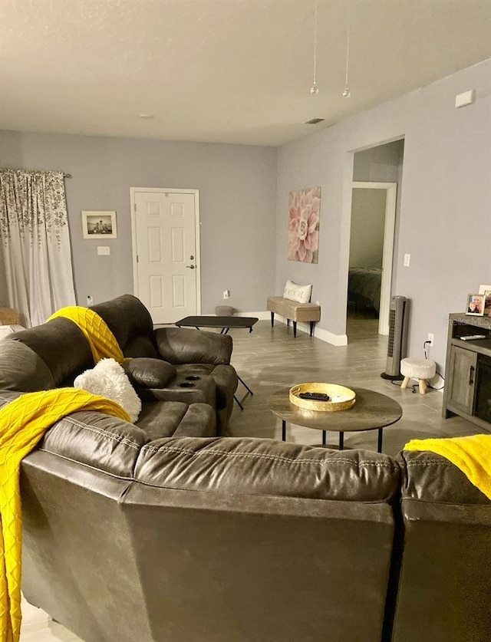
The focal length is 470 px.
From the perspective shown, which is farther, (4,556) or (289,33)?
(289,33)

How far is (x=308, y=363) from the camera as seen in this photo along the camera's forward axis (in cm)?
533

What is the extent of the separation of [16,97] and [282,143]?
3851 millimetres

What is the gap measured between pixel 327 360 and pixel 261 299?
8.86ft

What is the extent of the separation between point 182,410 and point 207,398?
0.29 m

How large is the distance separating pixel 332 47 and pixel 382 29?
0.41m

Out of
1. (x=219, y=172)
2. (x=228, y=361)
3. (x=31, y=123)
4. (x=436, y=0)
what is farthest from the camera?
(x=219, y=172)

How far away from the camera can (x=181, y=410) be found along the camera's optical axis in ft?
8.84

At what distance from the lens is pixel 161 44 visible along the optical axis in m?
3.35

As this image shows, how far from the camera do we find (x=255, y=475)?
44.6 inches

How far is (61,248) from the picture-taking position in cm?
675

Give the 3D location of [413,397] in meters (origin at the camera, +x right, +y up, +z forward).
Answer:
(1.51, -0.69, 4.25)

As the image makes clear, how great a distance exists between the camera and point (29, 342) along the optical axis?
238 cm

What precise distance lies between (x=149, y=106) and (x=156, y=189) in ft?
6.89

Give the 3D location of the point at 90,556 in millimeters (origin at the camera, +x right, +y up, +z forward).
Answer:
(-424, -646, 1303)

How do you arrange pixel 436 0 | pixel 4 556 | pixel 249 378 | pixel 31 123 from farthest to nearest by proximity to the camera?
pixel 31 123 > pixel 249 378 > pixel 436 0 > pixel 4 556

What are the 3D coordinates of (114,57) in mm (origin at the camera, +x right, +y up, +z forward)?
(-992, 2001, 3602)

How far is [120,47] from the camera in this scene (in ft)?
11.2

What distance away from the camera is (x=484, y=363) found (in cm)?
339

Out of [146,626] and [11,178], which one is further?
[11,178]

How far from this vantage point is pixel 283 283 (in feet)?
25.3

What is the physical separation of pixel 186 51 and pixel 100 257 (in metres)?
4.08

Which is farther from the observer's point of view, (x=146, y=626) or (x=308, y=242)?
(x=308, y=242)
